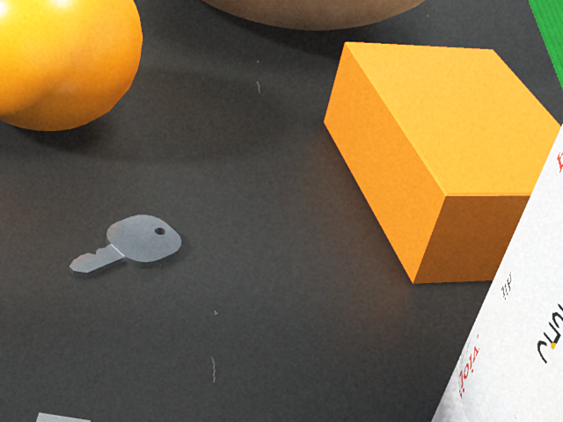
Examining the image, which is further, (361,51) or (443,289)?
(361,51)

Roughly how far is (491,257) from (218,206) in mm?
103

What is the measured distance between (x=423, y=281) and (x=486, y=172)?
45mm

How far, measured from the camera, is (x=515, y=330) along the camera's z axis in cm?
21.5

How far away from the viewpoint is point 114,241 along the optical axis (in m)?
0.320

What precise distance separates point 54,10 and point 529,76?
0.899 feet

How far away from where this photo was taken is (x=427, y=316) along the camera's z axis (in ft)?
1.071

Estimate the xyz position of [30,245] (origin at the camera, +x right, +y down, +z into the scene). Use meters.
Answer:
(-0.084, 0.012, 0.315)

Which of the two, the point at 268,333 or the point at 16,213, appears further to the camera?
the point at 16,213

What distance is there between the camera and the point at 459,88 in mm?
379

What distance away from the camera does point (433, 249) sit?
12.97 inches

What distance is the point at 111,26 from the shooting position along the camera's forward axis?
0.339 meters

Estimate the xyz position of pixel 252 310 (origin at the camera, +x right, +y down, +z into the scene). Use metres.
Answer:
(-0.010, 0.033, 0.311)

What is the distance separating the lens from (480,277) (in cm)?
34.6

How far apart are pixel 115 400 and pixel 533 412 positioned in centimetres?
12.0

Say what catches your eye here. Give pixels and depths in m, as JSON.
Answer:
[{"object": "box", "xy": [440, 152], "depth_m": 0.335}]

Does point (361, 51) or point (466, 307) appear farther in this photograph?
point (361, 51)

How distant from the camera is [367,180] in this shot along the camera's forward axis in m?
0.374
